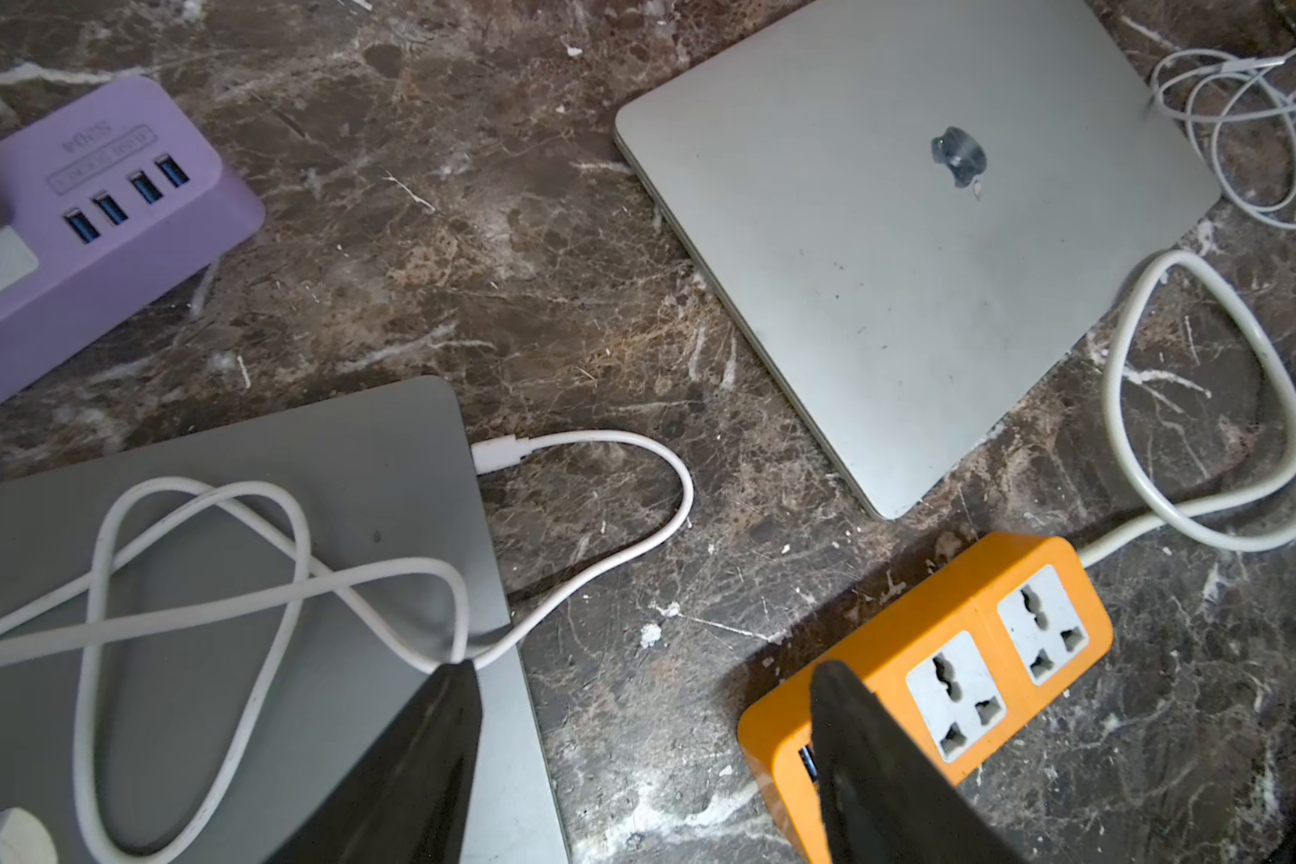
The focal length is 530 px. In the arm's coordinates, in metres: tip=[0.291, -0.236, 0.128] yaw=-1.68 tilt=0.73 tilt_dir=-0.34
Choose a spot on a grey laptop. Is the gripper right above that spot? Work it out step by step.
Grey laptop: pixel (351, 446)
Going straight down, the gripper lands at: (579, 602)
Gap right in the image ≈ -0.085 m
Gap up in the image ≈ 0.054 m
Image right, in the arm's axes = (cos(yaw), sin(yaw)) = (cos(-1.68), sin(-1.68)) = (-0.109, -0.994)
Image up, in the arm's axes = (-sin(yaw), cos(yaw)) = (0.994, -0.109)
Move = gap right × image right + gap up × image up = -0.085 × (-0.109, -0.994) + 0.054 × (0.994, -0.109) = (0.063, 0.079) m
New position = tip + move = (0.291, -0.236) + (0.063, 0.079) = (0.354, -0.157) m
Distance to move = √(0.063² + 0.079²) = 0.101 m
Lined up (within 0.02 m)? 0.101 ≥ 0.02, so no
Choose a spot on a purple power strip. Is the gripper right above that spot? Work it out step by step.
Purple power strip: pixel (162, 242)
Going straight down, the gripper lands at: (579, 602)
Gap right in the image ≈ -0.150 m
Gap up in the image ≈ 0.117 m
Image right, in the arm's axes = (cos(yaw), sin(yaw)) = (cos(-1.68), sin(-1.68)) = (-0.109, -0.994)
Image up, in the arm's axes = (-sin(yaw), cos(yaw)) = (0.994, -0.109)
Move = gap right × image right + gap up × image up = -0.150 × (-0.109, -0.994) + 0.117 × (0.994, -0.109) = (0.133, 0.136) m
New position = tip + move = (0.291, -0.236) + (0.133, 0.136) = (0.424, -0.100) m
Distance to move = √(0.133² + 0.136²) = 0.190 m
Lined up (within 0.02 m)? 0.190 ≥ 0.02, so no
